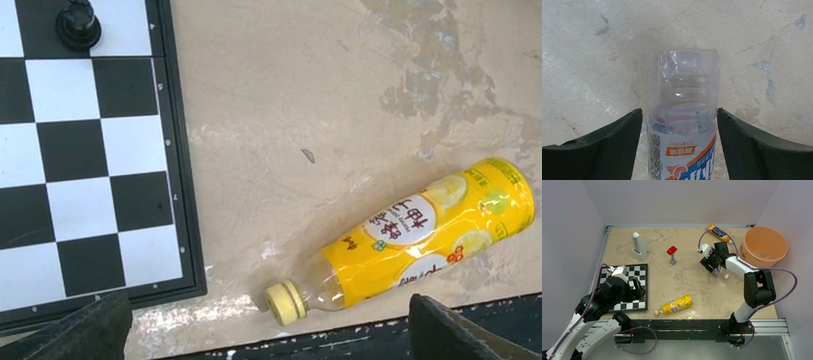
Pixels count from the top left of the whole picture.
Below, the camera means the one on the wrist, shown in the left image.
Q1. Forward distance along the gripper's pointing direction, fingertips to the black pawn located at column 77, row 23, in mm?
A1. I'd say 162 mm.

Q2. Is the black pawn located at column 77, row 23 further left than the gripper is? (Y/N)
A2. Y

